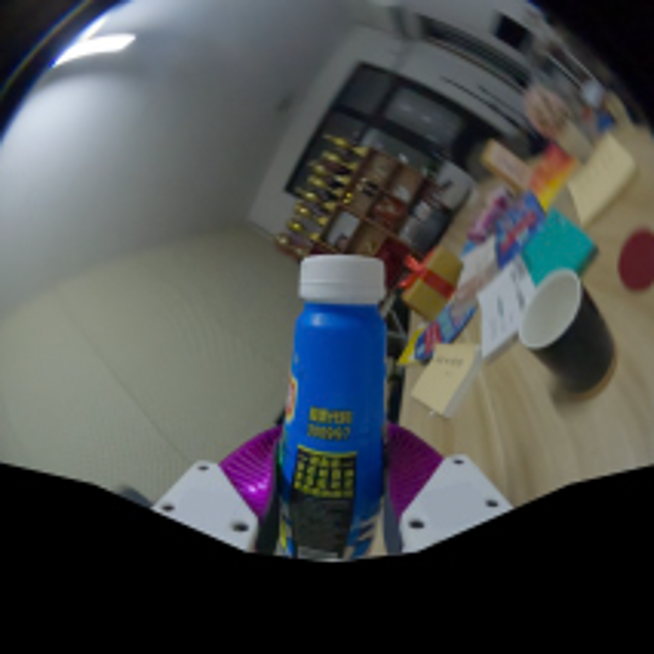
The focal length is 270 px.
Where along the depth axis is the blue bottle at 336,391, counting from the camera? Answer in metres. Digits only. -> 0.091
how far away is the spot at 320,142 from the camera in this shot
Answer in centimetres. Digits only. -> 304.1
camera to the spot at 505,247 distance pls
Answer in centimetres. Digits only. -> 48.4
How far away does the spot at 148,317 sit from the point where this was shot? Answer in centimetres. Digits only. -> 173.3
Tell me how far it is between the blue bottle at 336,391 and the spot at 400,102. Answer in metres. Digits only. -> 3.950
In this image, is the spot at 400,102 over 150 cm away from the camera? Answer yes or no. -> Yes.
